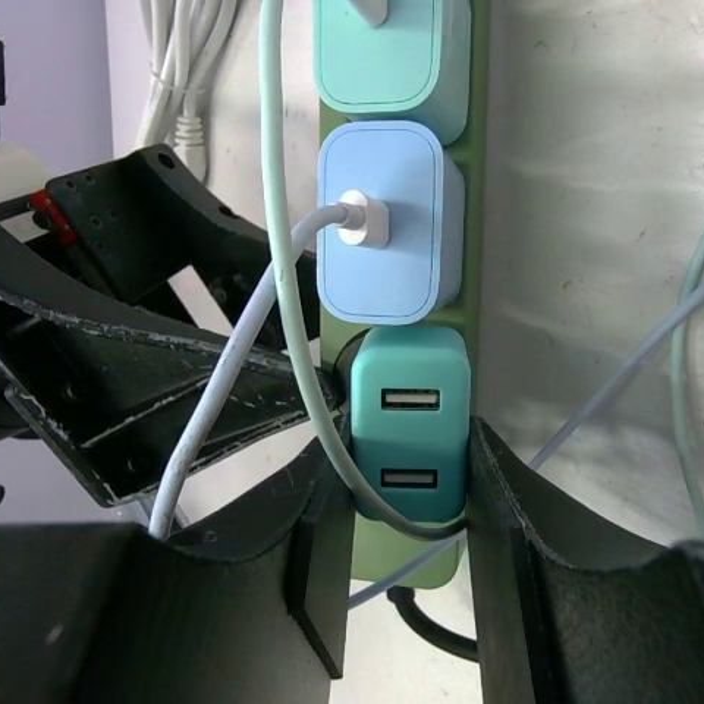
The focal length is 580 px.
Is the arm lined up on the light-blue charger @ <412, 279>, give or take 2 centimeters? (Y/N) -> N.
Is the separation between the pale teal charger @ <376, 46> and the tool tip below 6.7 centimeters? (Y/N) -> N.
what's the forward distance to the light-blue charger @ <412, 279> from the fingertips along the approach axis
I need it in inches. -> ~0.6 inches.
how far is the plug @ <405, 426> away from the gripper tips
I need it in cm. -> ~2.0 centimeters.
